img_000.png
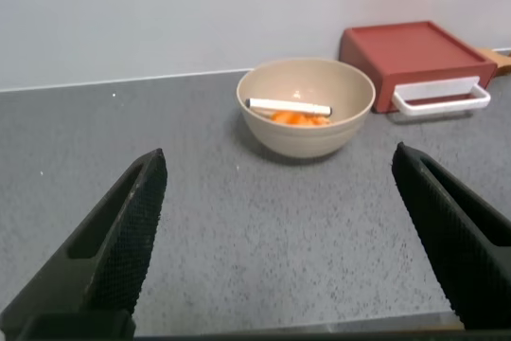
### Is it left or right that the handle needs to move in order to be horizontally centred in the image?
left

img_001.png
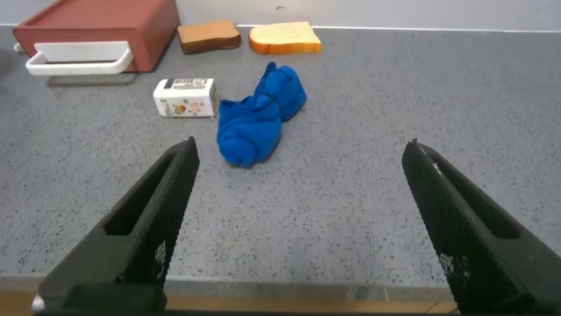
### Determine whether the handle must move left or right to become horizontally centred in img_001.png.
right

